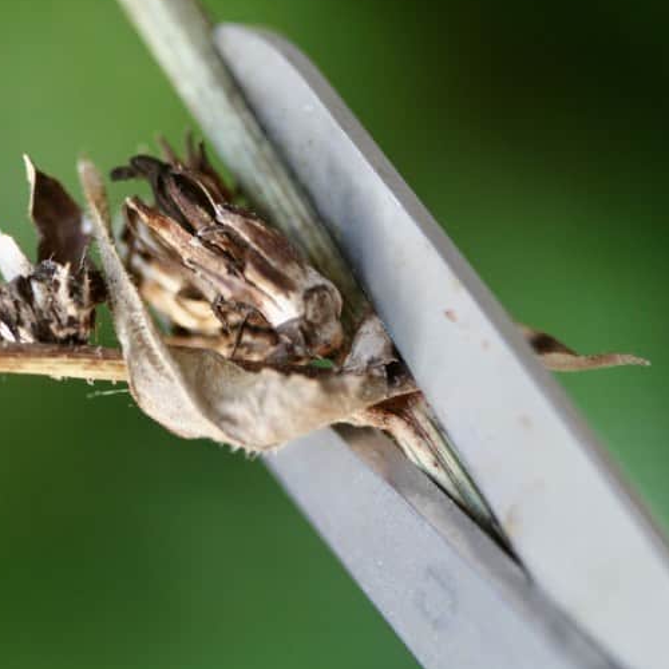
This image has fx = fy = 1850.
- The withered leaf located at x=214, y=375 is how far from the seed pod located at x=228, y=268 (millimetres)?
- Approx. 7 mm
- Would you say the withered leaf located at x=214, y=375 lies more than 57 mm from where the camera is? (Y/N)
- Y
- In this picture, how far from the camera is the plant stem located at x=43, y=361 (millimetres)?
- Approx. 109 mm
